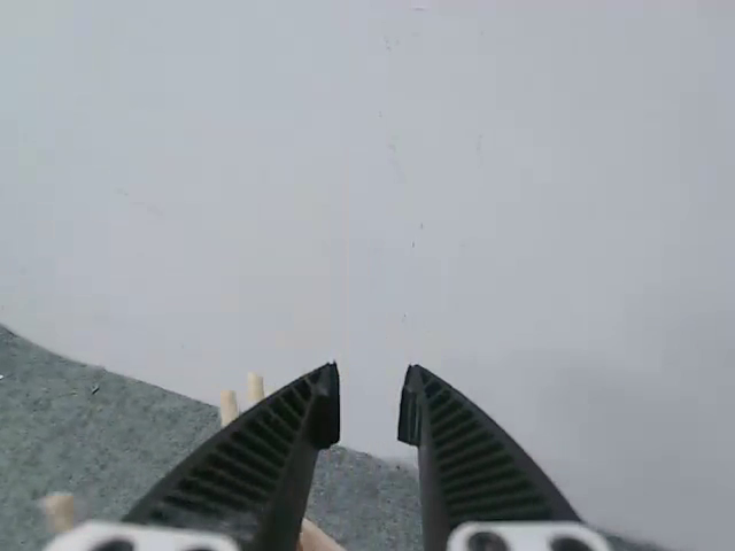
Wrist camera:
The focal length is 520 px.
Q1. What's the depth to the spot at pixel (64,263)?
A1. Looks like 17.6 inches.

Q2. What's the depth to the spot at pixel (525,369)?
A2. Looks like 12.6 inches.

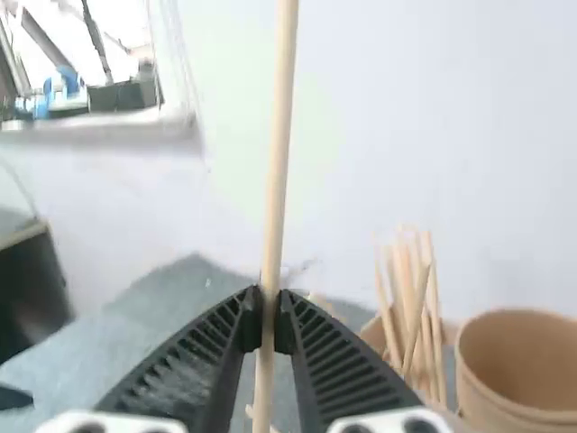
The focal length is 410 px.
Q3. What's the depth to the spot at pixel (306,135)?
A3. Looks like 20.1 inches.

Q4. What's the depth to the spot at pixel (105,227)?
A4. Looks like 36.6 inches.

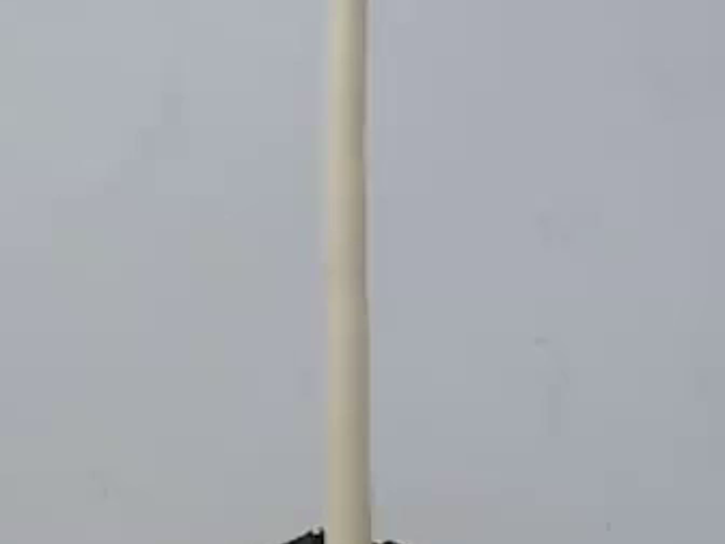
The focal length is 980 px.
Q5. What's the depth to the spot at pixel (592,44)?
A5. Looks like 12.1 inches.

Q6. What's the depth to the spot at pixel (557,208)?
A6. Looks like 12.4 inches.

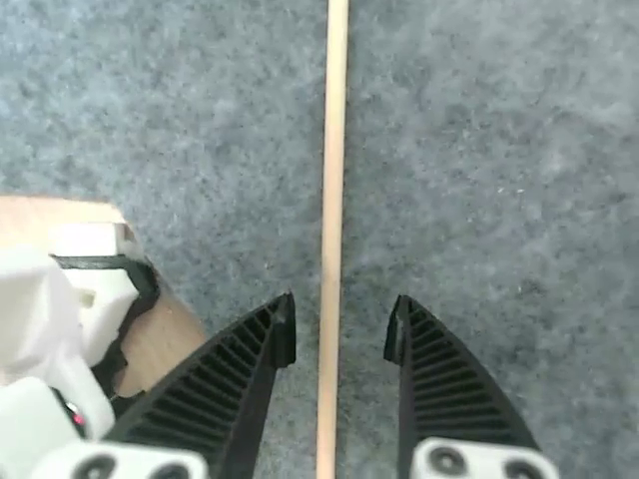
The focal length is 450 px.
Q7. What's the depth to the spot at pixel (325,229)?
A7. Looks like 5.7 inches.

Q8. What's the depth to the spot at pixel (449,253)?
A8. Looks like 5.6 inches.

